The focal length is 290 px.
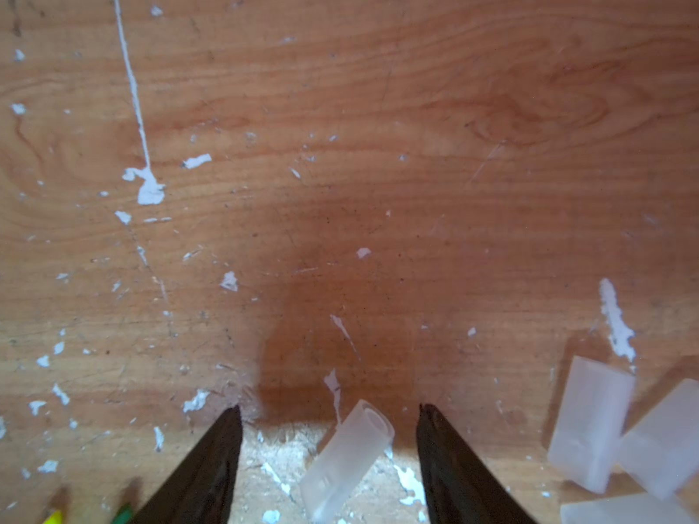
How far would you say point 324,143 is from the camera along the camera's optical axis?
10.5cm

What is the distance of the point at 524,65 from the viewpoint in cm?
10.5

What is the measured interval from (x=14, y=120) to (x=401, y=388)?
17.4cm

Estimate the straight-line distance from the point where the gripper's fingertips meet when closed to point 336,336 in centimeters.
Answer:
2.6

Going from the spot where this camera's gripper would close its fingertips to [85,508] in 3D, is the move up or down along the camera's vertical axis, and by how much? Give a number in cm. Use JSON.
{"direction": "down", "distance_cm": 4.2}

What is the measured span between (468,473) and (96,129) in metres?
0.157

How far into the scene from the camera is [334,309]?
108 millimetres

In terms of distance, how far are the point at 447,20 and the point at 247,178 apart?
8.8cm

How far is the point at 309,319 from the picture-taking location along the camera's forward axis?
0.109 m

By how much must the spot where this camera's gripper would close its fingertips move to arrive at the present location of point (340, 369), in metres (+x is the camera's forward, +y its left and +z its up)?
(0.014, -0.002, 0.012)

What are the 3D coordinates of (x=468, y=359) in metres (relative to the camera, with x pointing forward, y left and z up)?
(0.110, -0.043, -0.033)

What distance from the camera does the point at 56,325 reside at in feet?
0.351

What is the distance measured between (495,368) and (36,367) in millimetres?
175

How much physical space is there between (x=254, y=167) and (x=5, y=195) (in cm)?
9.8

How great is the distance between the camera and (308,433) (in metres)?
0.111

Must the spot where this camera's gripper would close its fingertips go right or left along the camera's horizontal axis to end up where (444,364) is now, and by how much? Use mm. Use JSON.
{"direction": "right", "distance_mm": 40}

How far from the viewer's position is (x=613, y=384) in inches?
3.98

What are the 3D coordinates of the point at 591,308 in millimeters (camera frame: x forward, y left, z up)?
(110, -85, -15)

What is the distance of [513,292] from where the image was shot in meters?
0.109

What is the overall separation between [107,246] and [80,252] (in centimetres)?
1.1

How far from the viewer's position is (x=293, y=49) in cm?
10.3

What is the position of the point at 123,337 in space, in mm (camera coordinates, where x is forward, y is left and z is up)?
(108, 87, -27)
